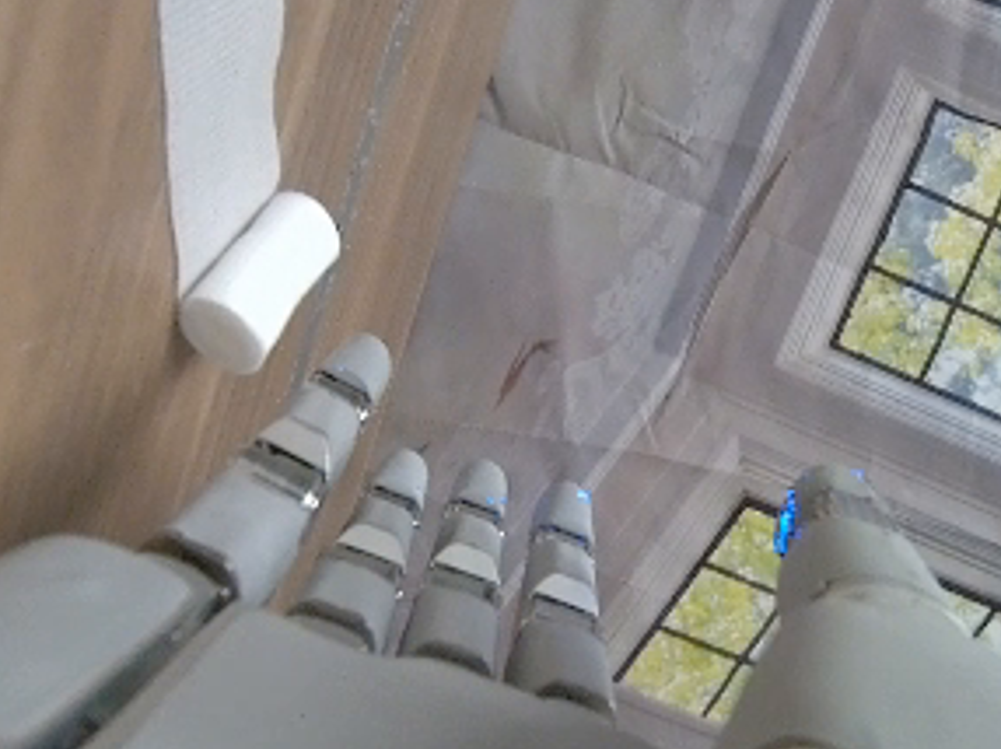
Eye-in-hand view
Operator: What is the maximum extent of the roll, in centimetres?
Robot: 5.6
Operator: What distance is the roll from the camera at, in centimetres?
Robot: 20.4
